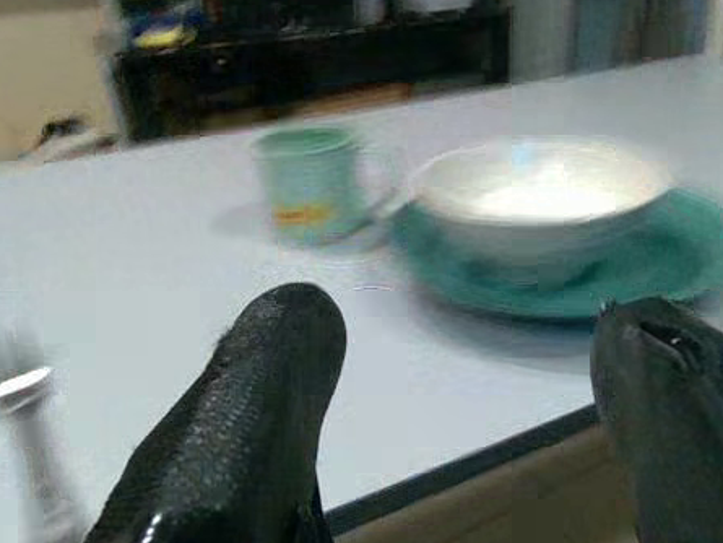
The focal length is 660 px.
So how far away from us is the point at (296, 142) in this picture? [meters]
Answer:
approximately 0.527 metres
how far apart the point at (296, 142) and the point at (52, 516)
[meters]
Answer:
approximately 0.324 metres
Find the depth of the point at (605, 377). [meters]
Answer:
approximately 0.095 metres
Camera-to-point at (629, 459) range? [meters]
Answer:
approximately 0.085 metres
